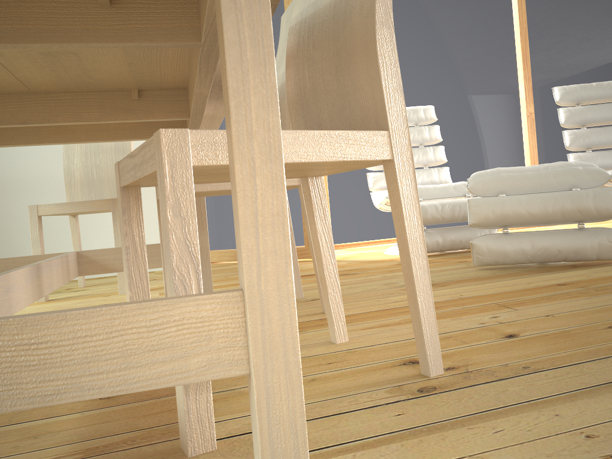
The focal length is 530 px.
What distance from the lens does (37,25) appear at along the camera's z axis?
884 mm

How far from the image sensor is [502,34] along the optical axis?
4.38 meters

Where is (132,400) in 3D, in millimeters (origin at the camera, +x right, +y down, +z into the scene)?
(-310, 335, 950)

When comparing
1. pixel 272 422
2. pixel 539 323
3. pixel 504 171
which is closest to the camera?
pixel 272 422

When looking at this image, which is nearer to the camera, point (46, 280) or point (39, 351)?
point (39, 351)

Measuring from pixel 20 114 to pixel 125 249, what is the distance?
0.79 meters

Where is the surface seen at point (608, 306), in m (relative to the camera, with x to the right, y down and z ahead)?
(0.78, 0.24, 1.37)

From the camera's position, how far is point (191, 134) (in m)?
0.72

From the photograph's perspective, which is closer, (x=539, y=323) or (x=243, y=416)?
(x=243, y=416)

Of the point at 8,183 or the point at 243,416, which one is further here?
the point at 8,183

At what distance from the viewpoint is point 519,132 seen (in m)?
4.42

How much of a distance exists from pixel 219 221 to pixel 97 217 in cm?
76

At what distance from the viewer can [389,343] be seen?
1181 mm

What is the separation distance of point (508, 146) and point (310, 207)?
11.9 feet

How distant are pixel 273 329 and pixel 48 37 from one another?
66 cm

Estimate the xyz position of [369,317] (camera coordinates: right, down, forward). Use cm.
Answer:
(18, 29, 148)

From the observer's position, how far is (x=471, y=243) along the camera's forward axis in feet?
7.23

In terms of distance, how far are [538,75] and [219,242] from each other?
3035 mm

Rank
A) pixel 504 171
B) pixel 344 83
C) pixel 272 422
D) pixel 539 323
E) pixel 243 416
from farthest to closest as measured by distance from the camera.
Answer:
pixel 504 171, pixel 539 323, pixel 344 83, pixel 243 416, pixel 272 422

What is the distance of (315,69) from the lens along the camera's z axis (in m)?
1.09

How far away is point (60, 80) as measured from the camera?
4.71 ft

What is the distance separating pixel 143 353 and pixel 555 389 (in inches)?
25.2

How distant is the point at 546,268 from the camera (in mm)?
2110
